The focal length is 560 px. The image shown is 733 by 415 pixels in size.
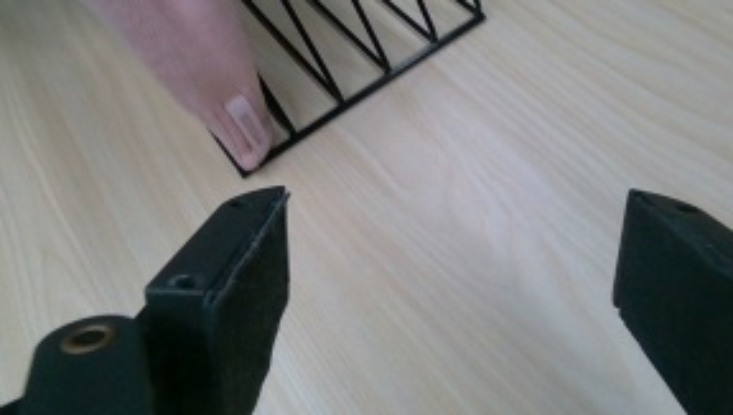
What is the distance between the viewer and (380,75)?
302 millimetres

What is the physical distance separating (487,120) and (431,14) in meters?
0.087

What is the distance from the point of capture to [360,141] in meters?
0.283

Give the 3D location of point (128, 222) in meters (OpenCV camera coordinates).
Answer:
(-0.121, 0.008, 0.292)

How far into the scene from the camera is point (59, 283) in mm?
283

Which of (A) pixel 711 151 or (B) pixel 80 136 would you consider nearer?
(A) pixel 711 151

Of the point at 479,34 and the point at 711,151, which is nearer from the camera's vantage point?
the point at 711,151

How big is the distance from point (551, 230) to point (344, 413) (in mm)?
114

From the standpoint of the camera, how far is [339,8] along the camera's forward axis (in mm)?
336

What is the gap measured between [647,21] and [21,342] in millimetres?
350

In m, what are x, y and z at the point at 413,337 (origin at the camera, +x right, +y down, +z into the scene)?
(0.020, 0.053, 0.228)

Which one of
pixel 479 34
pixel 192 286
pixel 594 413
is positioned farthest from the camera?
pixel 479 34

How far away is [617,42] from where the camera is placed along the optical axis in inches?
10.94

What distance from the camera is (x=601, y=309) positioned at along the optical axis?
21.6 cm

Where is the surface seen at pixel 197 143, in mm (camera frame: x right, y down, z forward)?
(-92, -35, 308)

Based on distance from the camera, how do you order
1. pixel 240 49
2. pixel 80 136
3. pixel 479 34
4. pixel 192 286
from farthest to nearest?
pixel 80 136, pixel 479 34, pixel 240 49, pixel 192 286

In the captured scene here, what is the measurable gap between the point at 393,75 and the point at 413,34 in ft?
0.110

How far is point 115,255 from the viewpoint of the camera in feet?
0.930

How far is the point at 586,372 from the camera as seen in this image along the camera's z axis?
0.207 meters

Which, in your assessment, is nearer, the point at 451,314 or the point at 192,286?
the point at 192,286

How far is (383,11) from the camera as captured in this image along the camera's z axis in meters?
0.327

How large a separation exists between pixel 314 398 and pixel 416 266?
0.225 feet
